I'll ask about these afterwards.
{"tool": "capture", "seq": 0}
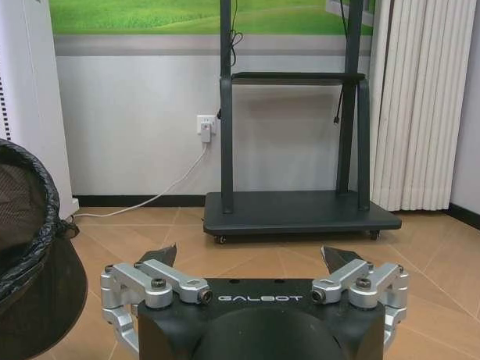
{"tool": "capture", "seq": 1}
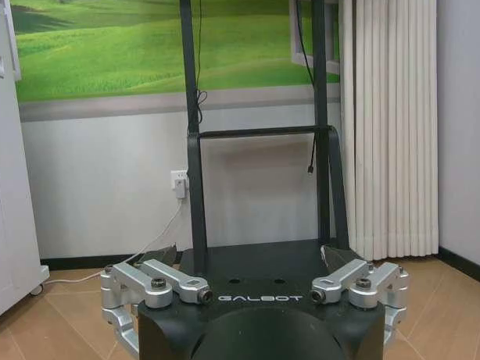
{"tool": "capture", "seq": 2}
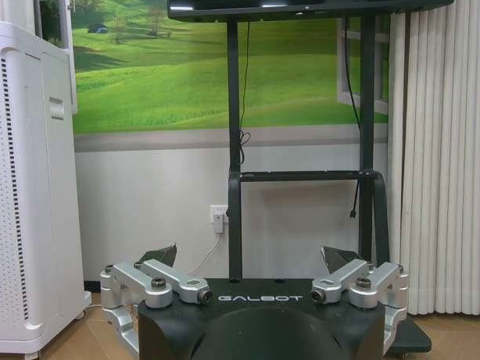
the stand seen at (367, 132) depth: 1.2 m
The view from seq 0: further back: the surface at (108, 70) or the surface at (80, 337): the surface at (108, 70)
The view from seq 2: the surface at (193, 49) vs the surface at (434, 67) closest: the surface at (434, 67)
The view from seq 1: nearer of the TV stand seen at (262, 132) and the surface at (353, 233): the TV stand seen at (262, 132)
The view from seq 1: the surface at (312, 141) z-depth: 1.4 m
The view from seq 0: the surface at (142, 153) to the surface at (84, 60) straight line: 0.5 m
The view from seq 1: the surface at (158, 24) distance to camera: 1.3 m
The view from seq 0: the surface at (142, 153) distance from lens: 1.4 m
